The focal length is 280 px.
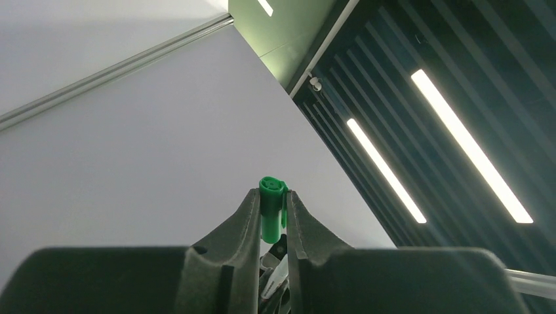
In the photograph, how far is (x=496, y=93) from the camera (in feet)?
5.762

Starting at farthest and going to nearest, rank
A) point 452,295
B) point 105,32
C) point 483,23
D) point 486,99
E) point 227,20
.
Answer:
point 486,99 > point 483,23 > point 227,20 > point 105,32 > point 452,295

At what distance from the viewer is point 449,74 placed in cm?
188.6

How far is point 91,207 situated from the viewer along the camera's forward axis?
0.773m

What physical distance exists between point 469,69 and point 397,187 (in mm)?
1454

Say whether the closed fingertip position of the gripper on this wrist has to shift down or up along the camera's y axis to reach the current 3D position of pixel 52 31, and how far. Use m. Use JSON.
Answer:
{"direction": "up", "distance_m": 0.311}

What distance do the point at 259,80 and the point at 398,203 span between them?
2681 mm

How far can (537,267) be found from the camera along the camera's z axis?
234.7 cm

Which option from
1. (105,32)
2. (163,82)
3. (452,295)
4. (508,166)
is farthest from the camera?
(508,166)

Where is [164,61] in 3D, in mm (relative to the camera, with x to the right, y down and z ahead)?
(-377, -324, 923)

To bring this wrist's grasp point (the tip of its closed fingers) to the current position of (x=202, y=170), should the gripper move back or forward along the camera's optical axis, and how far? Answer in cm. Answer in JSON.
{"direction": "forward", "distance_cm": 72.1}

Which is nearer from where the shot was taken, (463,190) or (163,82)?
(163,82)

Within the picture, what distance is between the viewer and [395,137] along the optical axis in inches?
99.90

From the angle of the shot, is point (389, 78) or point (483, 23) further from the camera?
point (389, 78)

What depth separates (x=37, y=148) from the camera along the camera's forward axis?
30.52 inches

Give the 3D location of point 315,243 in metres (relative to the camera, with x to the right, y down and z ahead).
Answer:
(0.010, 0.024, 0.079)

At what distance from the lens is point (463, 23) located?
5.400ft

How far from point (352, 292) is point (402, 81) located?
237.4 centimetres

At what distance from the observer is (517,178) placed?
79.04 inches

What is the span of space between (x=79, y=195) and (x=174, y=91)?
1.343 ft

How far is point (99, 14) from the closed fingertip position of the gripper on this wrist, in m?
0.775

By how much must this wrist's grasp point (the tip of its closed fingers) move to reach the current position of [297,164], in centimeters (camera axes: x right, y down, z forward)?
(6.5, -0.3, 79.9)

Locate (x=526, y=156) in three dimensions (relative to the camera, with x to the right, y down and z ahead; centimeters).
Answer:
(165.8, -2.6, 186.7)

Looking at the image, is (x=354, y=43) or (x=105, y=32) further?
(x=354, y=43)

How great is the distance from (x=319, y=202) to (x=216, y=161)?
36.3 cm

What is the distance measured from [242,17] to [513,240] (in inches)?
109.52

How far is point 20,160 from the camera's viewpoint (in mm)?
759
